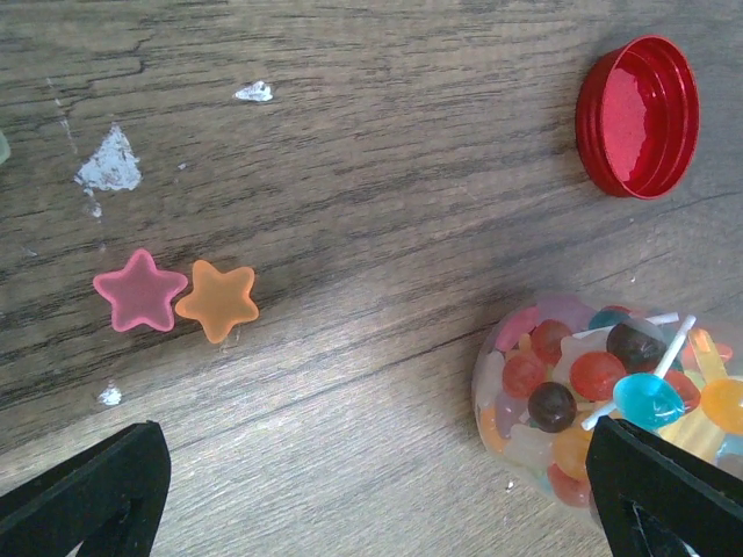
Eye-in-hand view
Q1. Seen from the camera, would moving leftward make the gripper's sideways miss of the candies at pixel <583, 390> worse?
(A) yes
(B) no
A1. A

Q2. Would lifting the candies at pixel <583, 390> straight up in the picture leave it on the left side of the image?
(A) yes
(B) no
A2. B

